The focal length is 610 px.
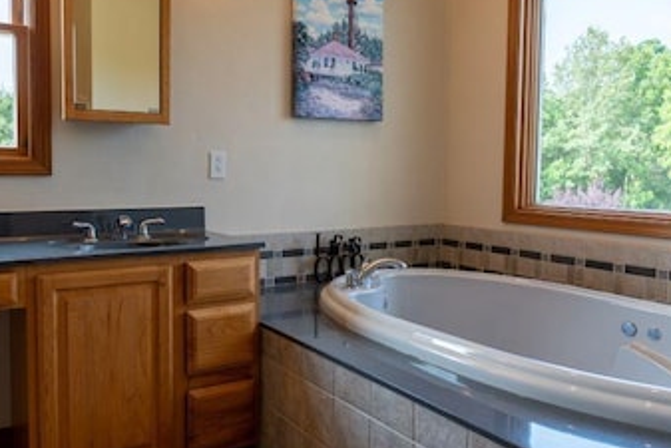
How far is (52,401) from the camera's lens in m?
1.79

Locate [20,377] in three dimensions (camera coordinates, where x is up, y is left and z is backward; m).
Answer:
(-0.49, 1.00, -1.88)

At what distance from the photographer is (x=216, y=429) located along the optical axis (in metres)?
2.11

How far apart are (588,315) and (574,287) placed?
0.17m

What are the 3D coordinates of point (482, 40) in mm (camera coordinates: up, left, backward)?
(907, -716, -3052)

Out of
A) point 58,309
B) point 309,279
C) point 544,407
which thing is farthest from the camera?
point 309,279

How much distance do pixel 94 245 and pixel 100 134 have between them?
498 mm

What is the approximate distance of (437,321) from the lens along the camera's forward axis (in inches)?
111

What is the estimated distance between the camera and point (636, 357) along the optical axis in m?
2.27

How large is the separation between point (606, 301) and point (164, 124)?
1835mm

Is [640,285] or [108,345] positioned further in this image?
[640,285]

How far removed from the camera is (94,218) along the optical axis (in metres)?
2.28

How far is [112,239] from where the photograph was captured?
2.21 metres

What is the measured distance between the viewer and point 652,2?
8.14 ft

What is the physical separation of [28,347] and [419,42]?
7.62 ft

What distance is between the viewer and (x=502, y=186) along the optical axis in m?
3.01

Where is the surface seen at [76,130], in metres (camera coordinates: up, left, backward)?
(0.35, 0.98, -2.22)

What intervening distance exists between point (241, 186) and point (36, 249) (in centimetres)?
96

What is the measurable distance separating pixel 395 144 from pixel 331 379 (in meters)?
1.57

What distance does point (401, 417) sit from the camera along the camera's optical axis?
5.26 ft

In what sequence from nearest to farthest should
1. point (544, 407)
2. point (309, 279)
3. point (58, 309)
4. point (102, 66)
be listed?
point (544, 407)
point (58, 309)
point (102, 66)
point (309, 279)

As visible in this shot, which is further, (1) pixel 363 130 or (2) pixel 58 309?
(1) pixel 363 130

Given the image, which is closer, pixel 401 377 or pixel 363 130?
pixel 401 377
